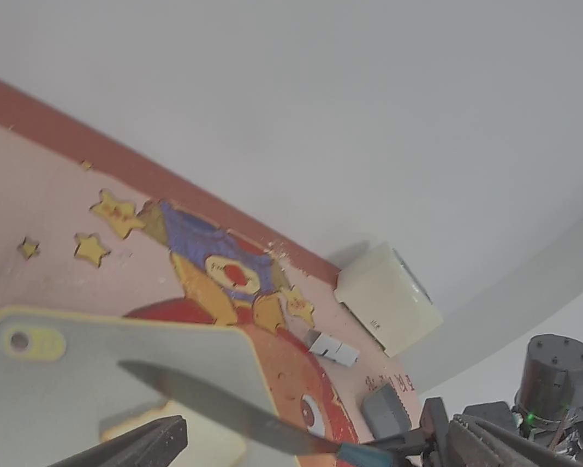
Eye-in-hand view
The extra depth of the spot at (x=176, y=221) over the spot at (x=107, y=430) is 23 centimetres.
